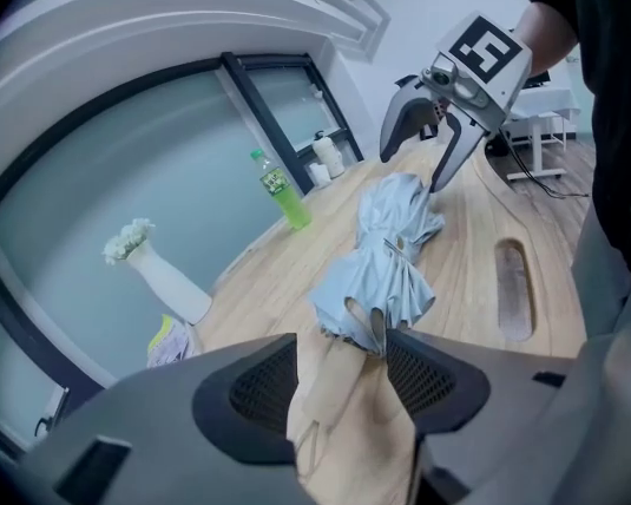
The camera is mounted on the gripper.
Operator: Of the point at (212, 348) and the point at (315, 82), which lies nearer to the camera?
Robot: the point at (212, 348)
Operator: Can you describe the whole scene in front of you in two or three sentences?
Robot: A wooden tabletop holds a folded light blue umbrella, with a bottle of green liquid and a white vase of pale flowers further along its edge. A second gripper with a black and white square pattern on it is near the umbrella, and part of a person is visible on the right. Behind the table are dark-framed frosted panels and white walls.
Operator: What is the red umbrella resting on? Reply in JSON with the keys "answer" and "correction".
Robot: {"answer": "a light wooden surface", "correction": "the umbrella is light blue, not red"}
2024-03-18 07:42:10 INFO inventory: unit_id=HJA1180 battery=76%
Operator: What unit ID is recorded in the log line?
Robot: HJA1180
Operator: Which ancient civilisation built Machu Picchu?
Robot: The Inca
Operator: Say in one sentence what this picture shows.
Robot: A folded umbrella lies on a wooden table between your gripper's jaws, while another gripper reaches in from the upper right.
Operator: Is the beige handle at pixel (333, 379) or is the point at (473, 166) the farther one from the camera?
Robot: the point at (473, 166)
